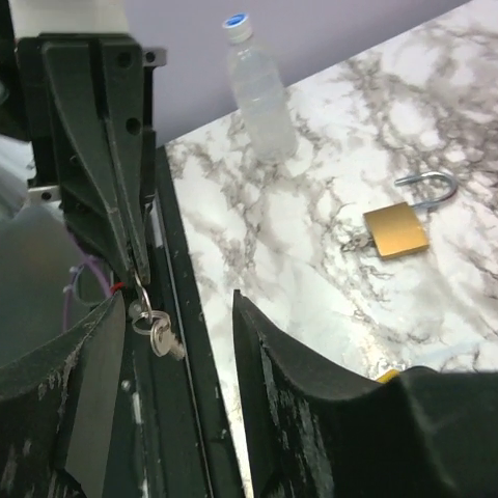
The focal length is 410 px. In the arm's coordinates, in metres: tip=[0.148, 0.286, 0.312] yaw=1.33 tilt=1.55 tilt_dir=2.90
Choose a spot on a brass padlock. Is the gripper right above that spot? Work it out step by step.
Brass padlock: at (395, 228)
Spot straight below the gripper: (307, 466)
Offset right in the picture ≈ 0.143 m
Offset up in the picture ≈ 0.226 m
Picture right, in the arm's axes = (cos(yaw), sin(yaw)) = (cos(1.33), sin(1.33)) = (0.238, 0.971)
Picture up, in the arm's axes = (-sin(yaw), cos(yaw)) = (-0.971, 0.238)
Move = offset right × picture right + offset up × picture up = 0.143 × (0.238, 0.971) + 0.226 × (-0.971, 0.238) = (-0.185, 0.193) m
Target = tip + move = (0.148, 0.286) + (-0.185, 0.193) = (-0.037, 0.479) m
Length of the move = √((-0.185)² + 0.193²) = 0.267 m
Lined up (within 0.02 m)? 0.267 ≥ 0.02, so no
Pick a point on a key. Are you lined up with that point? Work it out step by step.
Key: at (165, 344)
Spot straight below the gripper: (307, 466)
Offset right in the picture ≈ -0.032 m
Offset up in the picture ≈ 0.016 m
Picture right, in the arm's axes = (cos(yaw), sin(yaw)) = (cos(1.33), sin(1.33)) = (0.238, 0.971)
Picture up, in the arm's axes = (-sin(yaw), cos(yaw)) = (-0.971, 0.238)
Move = offset right × picture right + offset up × picture up = -0.032 × (0.238, 0.971) + 0.016 × (-0.971, 0.238) = (-0.023, -0.027) m
Target = tip + move = (0.148, 0.286) + (-0.023, -0.027) = (0.125, 0.259) m
Length of the move = √((-0.023)² + (-0.027)²) = 0.035 m
Lined up (within 0.02 m)? 0.035 ≥ 0.02, so no
